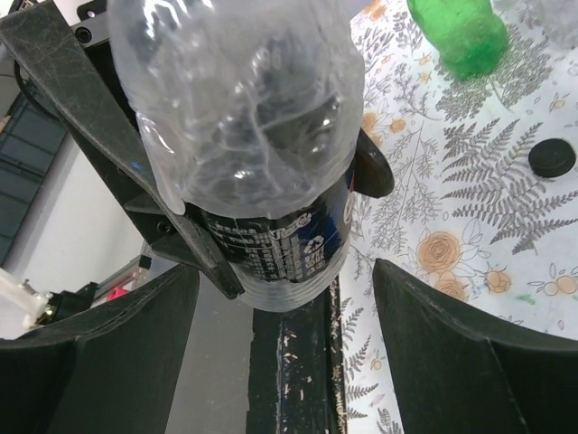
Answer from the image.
Is it true that advancing the gripper 0.3 metres would make its fingertips undershoot the black cap @ <553, 157>?
A: Yes
B: No
B
Find the green bottle @ <464, 29> in the image. Is the black cap @ <553, 157> to the right or left of it?
A: right
B: left
A
quick one: in the image, would the green bottle @ <464, 29> go down or up to get to the black cap @ <553, 157>?
A: down
B: up
A
